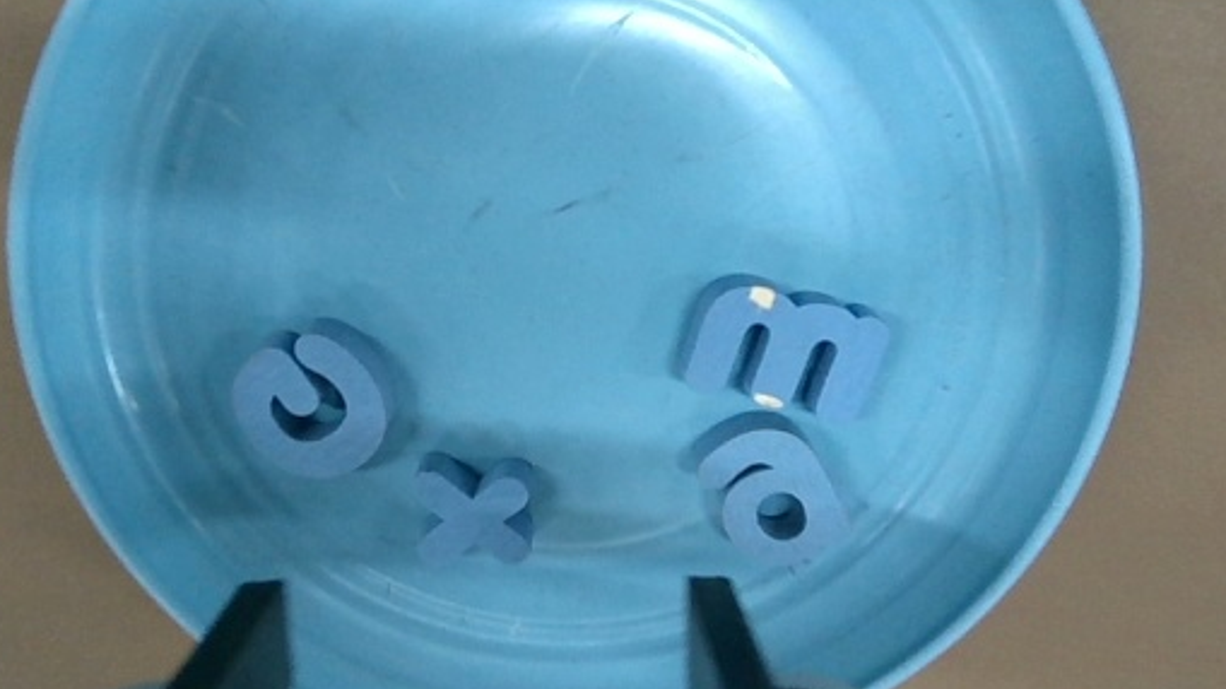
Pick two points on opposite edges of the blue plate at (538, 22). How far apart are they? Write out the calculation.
Actual span ≈ 19.2 cm
Opposite edges: (52, 433), (1094, 38)
Span in pixels = √((1094 - 52)² + (433 - 38)²) = 1114 px
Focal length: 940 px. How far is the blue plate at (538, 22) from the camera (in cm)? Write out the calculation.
Depth = focal length × actual span / span in pixels = 940 × 19.2 / 1114 = 16.2 cm
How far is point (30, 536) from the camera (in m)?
0.21
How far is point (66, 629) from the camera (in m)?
0.22
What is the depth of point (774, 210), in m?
0.18
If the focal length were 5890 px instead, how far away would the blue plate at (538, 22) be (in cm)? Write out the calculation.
Depth = focal length × actual span / span in pixels = 5890 × 19.2 / 1114 = 101.5 cm
